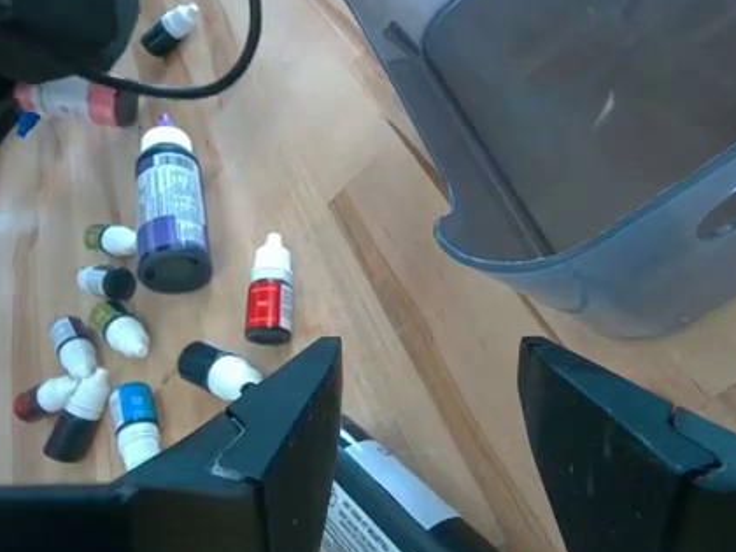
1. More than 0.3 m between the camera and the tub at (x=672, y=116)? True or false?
false
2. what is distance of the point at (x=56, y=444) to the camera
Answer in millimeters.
Its depth is about 290 mm.
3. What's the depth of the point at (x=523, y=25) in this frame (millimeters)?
The camera is 226 mm from the point at (x=523, y=25).
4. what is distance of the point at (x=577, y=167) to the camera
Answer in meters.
0.189 m.
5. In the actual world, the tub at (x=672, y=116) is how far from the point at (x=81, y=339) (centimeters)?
Roughly 30.8 cm in a straight line.
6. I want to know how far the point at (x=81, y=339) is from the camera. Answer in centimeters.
Roughly 32.4 cm.
